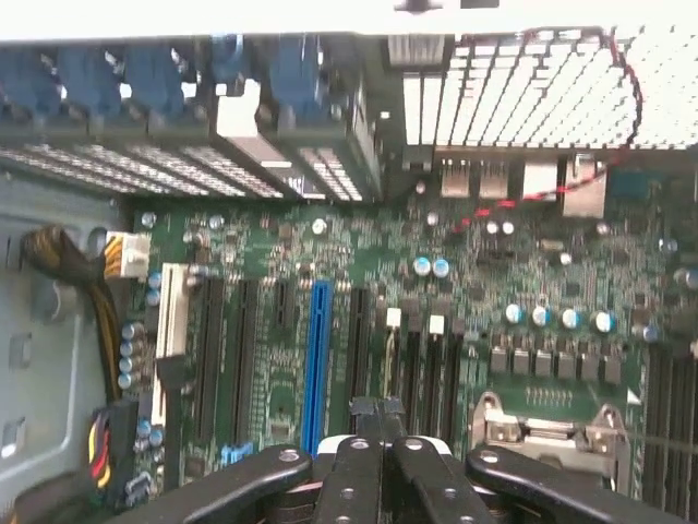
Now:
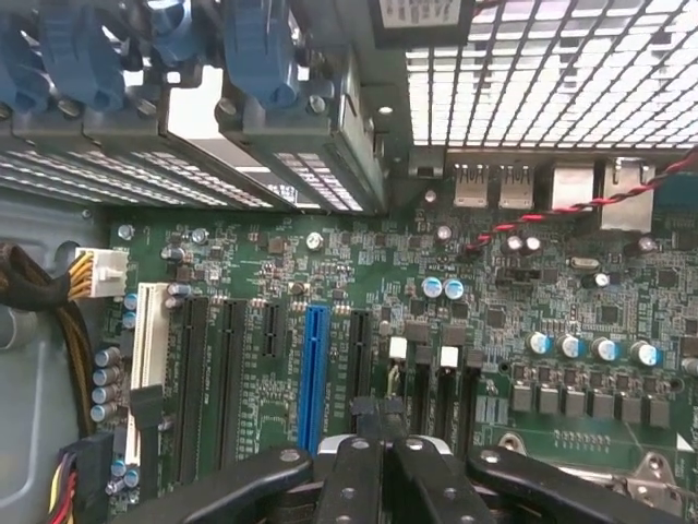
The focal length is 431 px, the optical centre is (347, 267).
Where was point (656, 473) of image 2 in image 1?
[609, 422]
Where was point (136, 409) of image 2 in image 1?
[162, 375]
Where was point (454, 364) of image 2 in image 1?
[440, 331]
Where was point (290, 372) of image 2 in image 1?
[298, 342]
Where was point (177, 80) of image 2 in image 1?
[224, 90]
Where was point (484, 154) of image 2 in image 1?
[466, 152]
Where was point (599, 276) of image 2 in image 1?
[563, 257]
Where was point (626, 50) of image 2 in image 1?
[568, 75]
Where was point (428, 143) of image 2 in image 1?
[418, 143]
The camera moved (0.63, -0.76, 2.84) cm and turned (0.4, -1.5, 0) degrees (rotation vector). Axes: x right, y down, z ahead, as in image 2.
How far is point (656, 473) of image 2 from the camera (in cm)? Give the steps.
Match in image 1: (609, 422)
Lens distortion: small
With the camera's turn undone = (609, 422) rotated by (-0.4, 1.5, 0) degrees = (625, 428)
Shift in y = 428 - 473 = -45 px
Pixels from centre = 428 - 267 = 161 px
Depth = (focal length * move down - pixels from centre * move ahead) / shift = (431 * (-0.76) - 161 * 2.84) / (-45) = (-327.56 - 457.24) / (-45) = -784.8 / (-45) = 17.4 cm
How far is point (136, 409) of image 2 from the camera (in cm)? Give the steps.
Match in image 1: (162, 375)
Lens distortion: small
With the camera's turn undone = (162, 375) rotated by (-0.4, 1.5, 0) degrees = (175, 377)
Shift in x = 175 - 136 = 39 px
Pixels from centre = 175 - 347 = -172 px
Depth = (focal length * move right - pixels from centre * move ahead) / shift = (431 * 0.63 - (-172) * 2.84) / 39 = (271.53 - (-488.48)) / 39 = 760.01 / 39 = 19.5 cm
